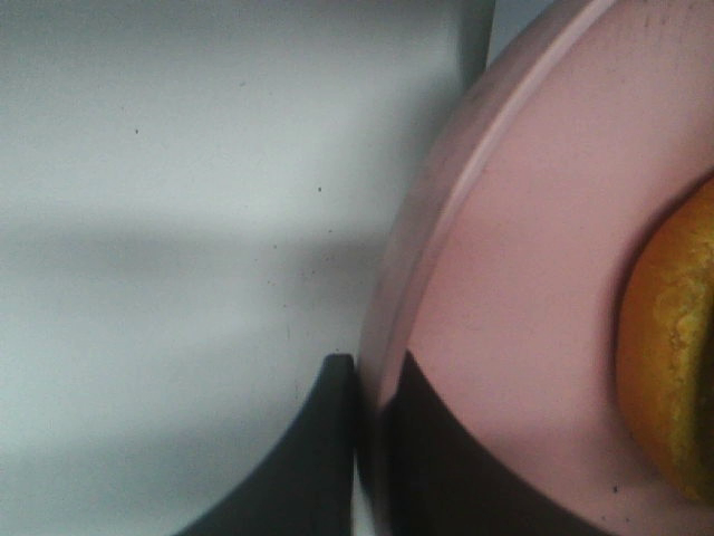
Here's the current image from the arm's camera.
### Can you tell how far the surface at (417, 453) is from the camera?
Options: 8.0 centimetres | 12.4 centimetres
8.0 centimetres

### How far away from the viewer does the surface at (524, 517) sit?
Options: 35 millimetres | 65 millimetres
65 millimetres

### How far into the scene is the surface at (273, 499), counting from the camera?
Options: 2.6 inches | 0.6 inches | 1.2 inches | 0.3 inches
2.6 inches

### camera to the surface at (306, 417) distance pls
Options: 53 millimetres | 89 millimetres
89 millimetres

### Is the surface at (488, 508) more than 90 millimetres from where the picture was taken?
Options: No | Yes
No

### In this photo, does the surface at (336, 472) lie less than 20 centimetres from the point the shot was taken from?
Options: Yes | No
Yes

